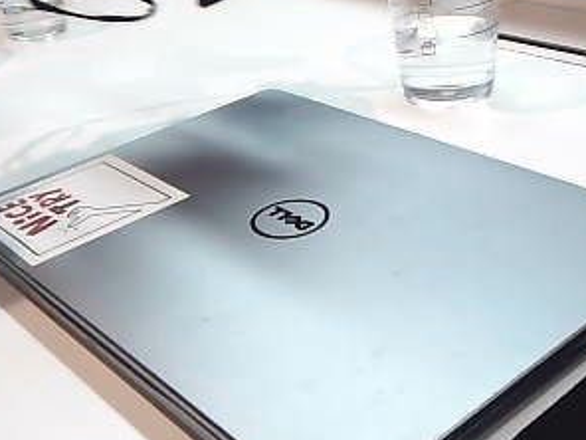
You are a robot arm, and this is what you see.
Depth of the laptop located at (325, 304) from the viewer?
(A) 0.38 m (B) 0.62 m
A

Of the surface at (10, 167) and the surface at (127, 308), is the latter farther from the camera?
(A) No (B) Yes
A

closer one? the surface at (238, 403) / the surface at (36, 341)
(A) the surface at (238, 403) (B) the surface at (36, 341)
A

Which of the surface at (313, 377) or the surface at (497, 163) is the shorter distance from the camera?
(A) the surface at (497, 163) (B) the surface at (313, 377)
B

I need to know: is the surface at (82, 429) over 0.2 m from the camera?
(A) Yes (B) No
A

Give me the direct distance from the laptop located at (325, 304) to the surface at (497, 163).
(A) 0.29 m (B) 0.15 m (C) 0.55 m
B

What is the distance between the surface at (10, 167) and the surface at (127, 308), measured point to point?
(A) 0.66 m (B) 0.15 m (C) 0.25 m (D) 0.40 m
C

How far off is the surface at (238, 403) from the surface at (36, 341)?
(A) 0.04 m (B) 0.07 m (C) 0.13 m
C

